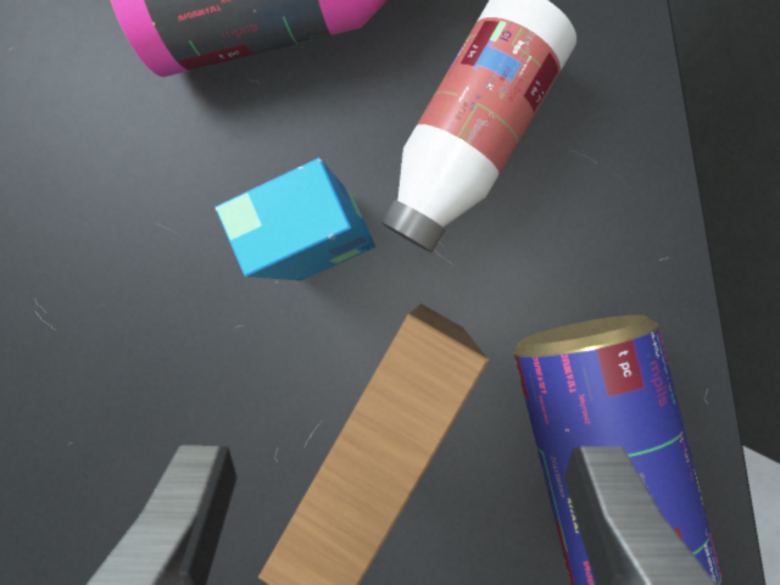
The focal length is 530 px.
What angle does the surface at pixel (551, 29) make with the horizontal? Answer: Approximately 28°
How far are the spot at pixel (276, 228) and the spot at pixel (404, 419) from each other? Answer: Approximately 0.096 m
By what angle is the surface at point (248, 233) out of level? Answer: Approximately 0°
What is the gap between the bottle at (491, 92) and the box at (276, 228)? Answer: Approximately 0.009 m
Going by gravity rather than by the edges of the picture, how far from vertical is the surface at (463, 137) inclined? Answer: Approximately 86°
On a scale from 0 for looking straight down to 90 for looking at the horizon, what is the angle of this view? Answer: Approximately 5°
